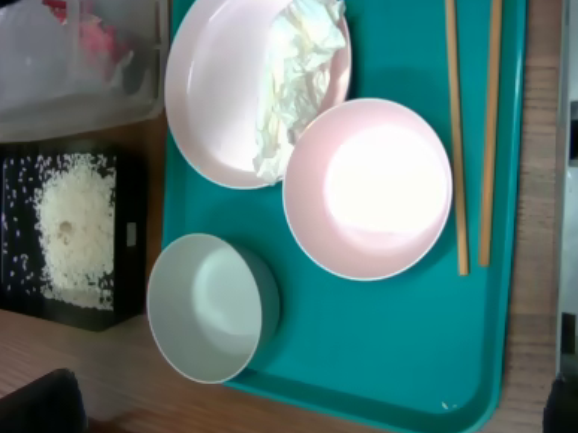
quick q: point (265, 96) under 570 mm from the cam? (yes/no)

yes

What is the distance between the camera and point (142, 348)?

496 mm

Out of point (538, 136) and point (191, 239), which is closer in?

point (538, 136)

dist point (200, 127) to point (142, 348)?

231 mm

